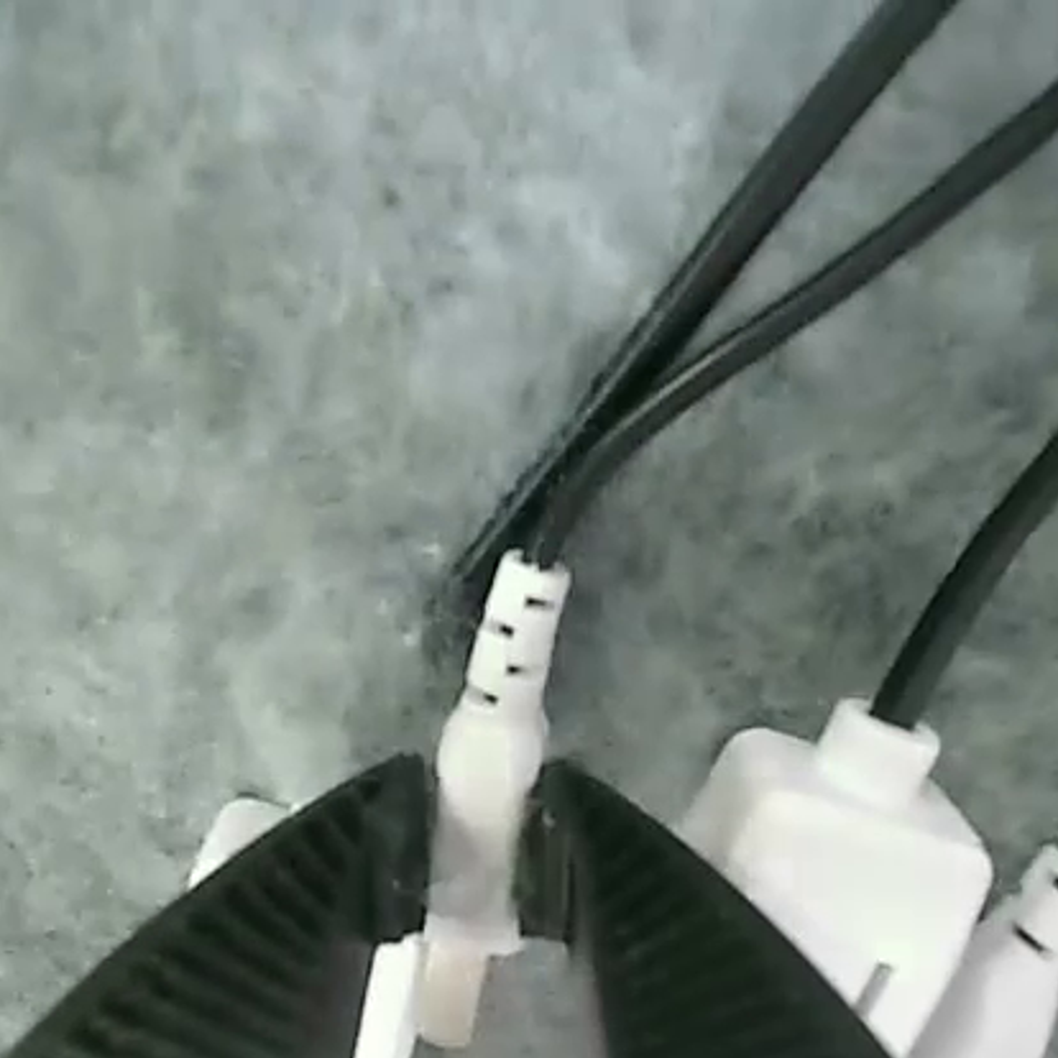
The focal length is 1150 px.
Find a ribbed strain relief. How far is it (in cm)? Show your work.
Pixel: (877, 760)
Endpoints: (823, 732), (926, 777)
Apparent size = sqrt((926 - 823)^2 + (777 - 732)^2) = 112 px
Real size: about 1.1 cm
Distance = focal length * real size / apparent size = 1150 * 1.1 / 112 = 11.3 cm
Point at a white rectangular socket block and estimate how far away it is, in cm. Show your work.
Pixel: (839, 836)
Endpoints: (754, 729), (965, 948)
Apparent size = sqrt((965 - 754)^2 + (948 - 729)^2) = 304 px
Real size: about 3.1 cm
Distance = focal length * real size / apparent size = 1150 * 3.1 / 304 = 11.7 cm
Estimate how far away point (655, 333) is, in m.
0.11
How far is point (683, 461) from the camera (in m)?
0.12
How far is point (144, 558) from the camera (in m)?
0.12
